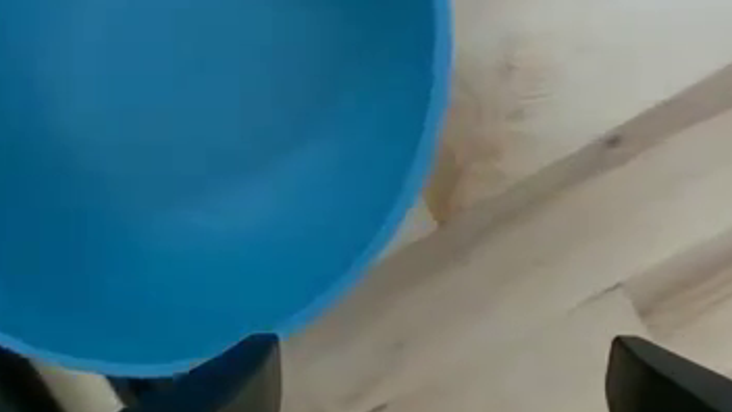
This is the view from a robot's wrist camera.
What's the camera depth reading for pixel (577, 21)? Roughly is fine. Looks like 0.20 meters.
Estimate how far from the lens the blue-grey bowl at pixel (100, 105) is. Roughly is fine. That's 0.22 meters.
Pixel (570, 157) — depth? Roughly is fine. Estimated at 0.21 meters.
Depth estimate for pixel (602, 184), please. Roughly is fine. I'd estimate 0.21 meters.
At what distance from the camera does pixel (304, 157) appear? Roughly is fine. It's about 0.21 meters away.
